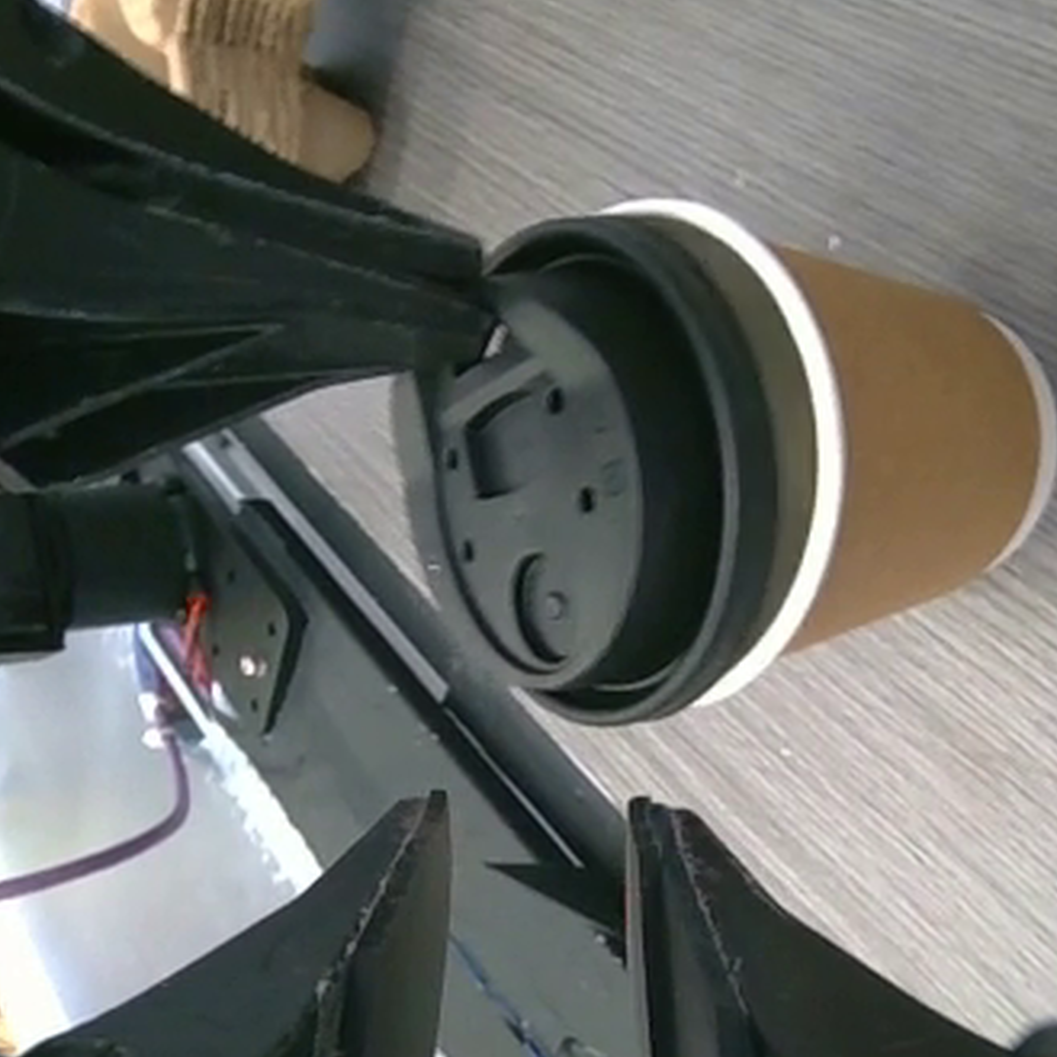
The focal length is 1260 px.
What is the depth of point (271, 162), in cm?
17.9
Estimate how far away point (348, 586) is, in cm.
49.7
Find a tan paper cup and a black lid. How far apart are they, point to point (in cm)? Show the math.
Tan paper cup: pixel (914, 403), depth ~ 20.2 cm
Black lid: pixel (592, 467), depth ~ 19.9 cm
Gap in the image plane ~ 5.3 cm
Depth gap = 20.2 - 19.9 = 0.3 cm
Distance = sqrt(gap in the image plane**2 + depth gap**2) = sqrt(5.3**2 + 0.3**2) = 5.3 cm
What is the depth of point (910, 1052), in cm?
7.3
